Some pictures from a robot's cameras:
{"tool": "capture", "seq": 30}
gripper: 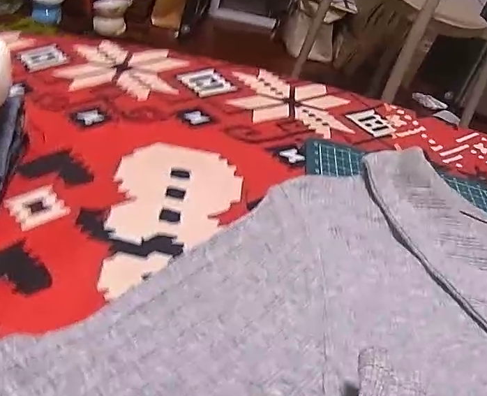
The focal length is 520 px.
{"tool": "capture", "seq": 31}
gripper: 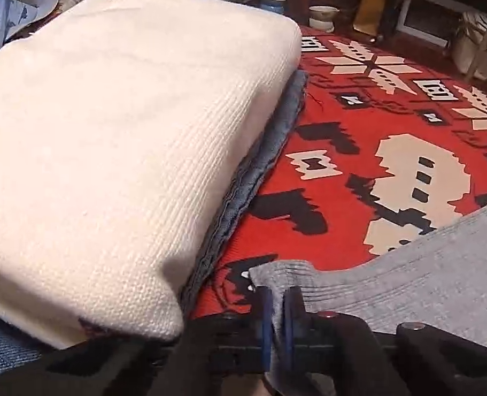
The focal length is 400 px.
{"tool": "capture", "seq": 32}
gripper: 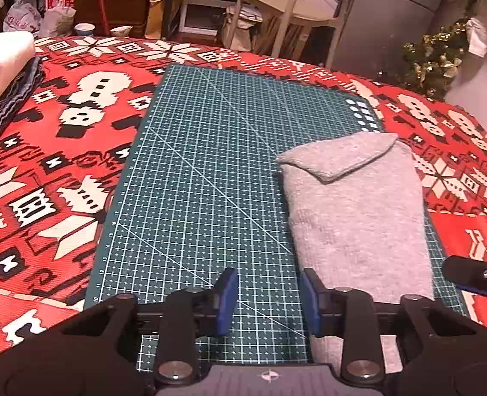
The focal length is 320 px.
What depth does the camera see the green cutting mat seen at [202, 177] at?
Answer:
It's roughly 27.1 centimeters from the lens.
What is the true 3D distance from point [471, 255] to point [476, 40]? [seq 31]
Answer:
That's roughly 156.7 centimeters.
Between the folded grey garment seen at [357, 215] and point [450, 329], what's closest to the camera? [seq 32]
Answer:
Point [450, 329] is the nearer one.
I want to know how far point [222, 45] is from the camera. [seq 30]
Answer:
That's 168.8 centimeters.
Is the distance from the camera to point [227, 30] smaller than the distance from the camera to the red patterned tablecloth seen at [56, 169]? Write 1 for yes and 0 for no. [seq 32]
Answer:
0
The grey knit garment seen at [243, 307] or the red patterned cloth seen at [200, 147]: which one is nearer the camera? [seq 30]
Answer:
I'd say the grey knit garment.
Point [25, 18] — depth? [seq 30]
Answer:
Approximately 155.6 centimeters.
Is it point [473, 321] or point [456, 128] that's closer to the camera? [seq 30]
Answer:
Point [473, 321] sits closer.
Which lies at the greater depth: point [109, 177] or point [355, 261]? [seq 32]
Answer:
Point [109, 177], I'd say.
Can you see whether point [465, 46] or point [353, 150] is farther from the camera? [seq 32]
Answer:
Point [465, 46] is the farther one.
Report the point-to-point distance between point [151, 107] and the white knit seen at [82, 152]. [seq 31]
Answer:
Just about 3.3 centimeters.
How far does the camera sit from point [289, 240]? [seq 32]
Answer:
It's about 24.2 centimeters away.
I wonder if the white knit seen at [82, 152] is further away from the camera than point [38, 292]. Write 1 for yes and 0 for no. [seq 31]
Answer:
1
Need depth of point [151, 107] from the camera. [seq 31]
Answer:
It's 14.4 centimeters away.
